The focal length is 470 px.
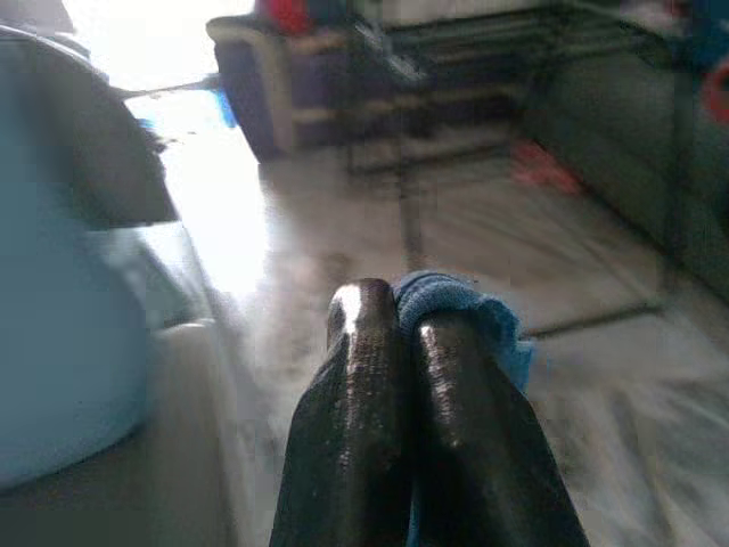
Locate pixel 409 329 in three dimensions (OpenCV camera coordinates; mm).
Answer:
(7, 9, 78)

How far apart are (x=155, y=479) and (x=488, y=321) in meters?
0.412

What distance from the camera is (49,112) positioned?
37.0cm

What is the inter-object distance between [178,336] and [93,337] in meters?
0.164

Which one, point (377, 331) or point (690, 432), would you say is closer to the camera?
point (377, 331)

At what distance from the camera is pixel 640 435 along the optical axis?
0.797m

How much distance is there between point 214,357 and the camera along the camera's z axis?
463 mm

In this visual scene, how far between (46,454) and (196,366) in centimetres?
14.7

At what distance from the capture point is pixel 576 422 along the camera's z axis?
0.820m

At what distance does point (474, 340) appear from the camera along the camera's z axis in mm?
72

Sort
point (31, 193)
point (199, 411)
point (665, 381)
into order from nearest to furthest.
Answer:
point (31, 193), point (199, 411), point (665, 381)

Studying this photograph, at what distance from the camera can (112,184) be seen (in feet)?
1.306

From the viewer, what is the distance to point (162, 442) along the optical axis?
424mm

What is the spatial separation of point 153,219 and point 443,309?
0.393 metres

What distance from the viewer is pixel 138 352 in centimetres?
41.0

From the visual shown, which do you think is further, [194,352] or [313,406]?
[194,352]

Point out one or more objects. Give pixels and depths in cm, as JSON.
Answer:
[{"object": "blue cloth", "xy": [449, 300], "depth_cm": 8.1}]

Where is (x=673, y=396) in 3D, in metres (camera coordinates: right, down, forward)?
(0.558, 0.223, 0.846)
